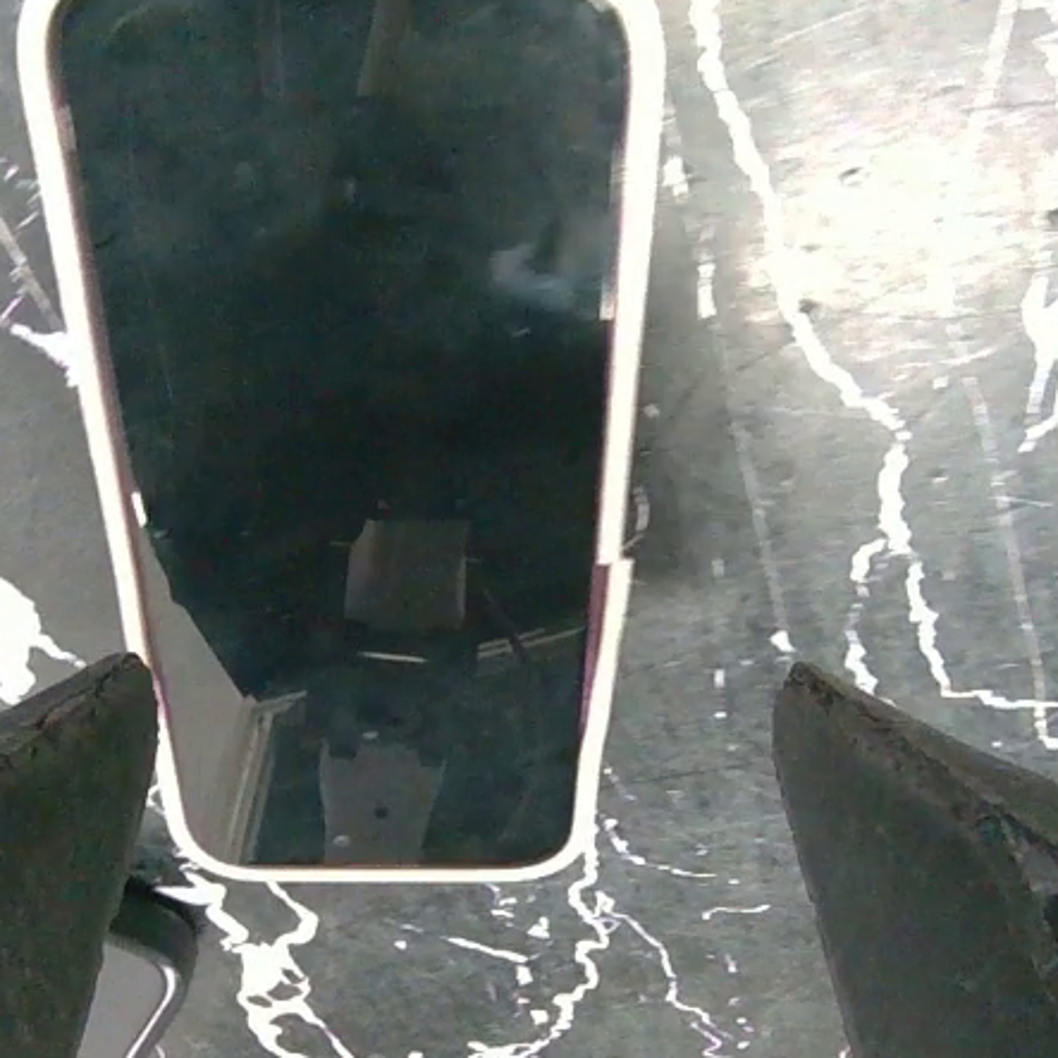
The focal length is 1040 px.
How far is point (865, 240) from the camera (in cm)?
14.2
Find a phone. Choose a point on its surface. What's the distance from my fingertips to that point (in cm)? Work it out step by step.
Where the fingertips would meet: at (461, 670), depth ≈ 14.9 cm
Phone: at (345, 144), depth ≈ 12.6 cm
Ahead = object depth − fingertip depth = 12.6 − 14.9 = -2.3 cm
Right of the fingertips ≈ -1.4 cm
Down from the fingertips ≈ -6.7 cm
Straight-line distance = √(ahead² + right² + down²) = √((-2.3)² + (-1.4)² + (-6.7)²) = 7.2 cm
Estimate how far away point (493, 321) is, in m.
0.138
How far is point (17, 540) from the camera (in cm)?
16.6
